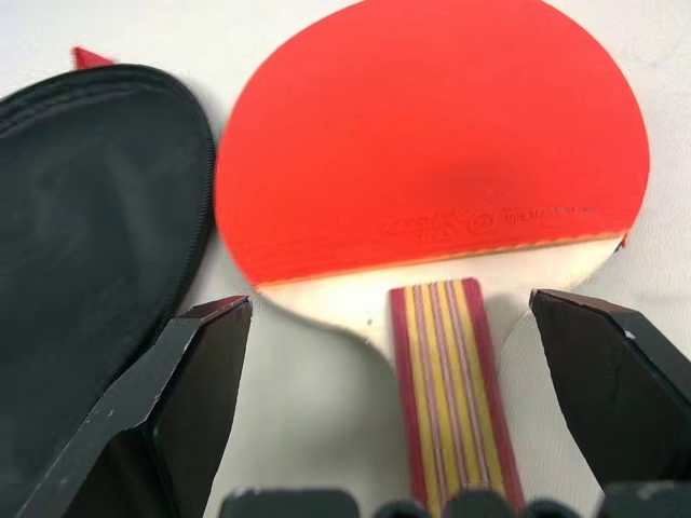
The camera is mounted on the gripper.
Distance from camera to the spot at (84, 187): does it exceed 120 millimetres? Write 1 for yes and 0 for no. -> 1
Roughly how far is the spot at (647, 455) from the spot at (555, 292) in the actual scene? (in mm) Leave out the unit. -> 38
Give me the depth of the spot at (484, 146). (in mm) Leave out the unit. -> 130
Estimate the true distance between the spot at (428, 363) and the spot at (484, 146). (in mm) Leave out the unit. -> 69
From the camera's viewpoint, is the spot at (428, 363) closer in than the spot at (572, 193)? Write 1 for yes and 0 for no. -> 1
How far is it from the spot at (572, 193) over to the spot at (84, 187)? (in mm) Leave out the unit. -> 208
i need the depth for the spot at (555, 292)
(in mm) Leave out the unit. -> 96
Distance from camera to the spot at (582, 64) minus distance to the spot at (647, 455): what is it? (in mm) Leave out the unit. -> 70
